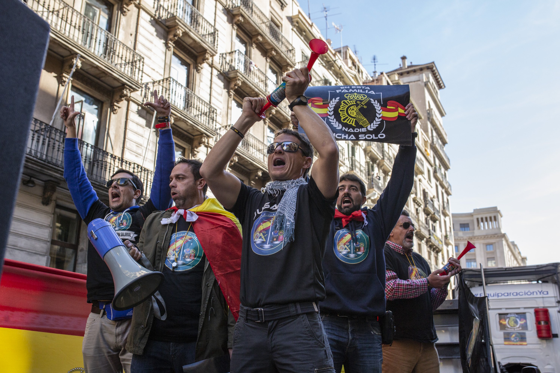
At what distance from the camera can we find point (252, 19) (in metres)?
22.1

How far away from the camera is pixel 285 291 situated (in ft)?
7.56

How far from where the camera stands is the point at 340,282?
132 inches

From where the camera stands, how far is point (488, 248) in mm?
79062

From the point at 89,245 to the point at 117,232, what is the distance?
0.31m

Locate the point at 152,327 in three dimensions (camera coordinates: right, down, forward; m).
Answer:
(-0.81, 0.90, 3.13)

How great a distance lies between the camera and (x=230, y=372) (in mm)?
2332

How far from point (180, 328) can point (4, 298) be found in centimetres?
132

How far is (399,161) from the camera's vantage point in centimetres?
374

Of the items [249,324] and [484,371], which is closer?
[249,324]

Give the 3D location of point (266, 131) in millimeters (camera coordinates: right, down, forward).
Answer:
(-610, -2528, 22562)

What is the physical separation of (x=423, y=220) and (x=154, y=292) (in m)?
40.7

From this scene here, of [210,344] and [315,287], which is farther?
[210,344]

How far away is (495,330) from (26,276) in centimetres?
1015

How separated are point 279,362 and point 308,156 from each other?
119 centimetres

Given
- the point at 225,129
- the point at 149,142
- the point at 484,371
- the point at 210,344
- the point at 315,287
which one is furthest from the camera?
the point at 225,129

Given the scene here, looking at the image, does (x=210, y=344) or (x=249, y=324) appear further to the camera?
(x=210, y=344)

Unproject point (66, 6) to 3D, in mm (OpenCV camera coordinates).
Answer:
(-5857, -4932, 13531)

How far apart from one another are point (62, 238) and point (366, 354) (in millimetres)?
12032

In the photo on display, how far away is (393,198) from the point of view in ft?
12.0

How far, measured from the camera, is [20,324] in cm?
349

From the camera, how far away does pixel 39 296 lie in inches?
147

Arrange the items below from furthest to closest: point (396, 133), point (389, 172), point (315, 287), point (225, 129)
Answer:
point (389, 172), point (225, 129), point (396, 133), point (315, 287)
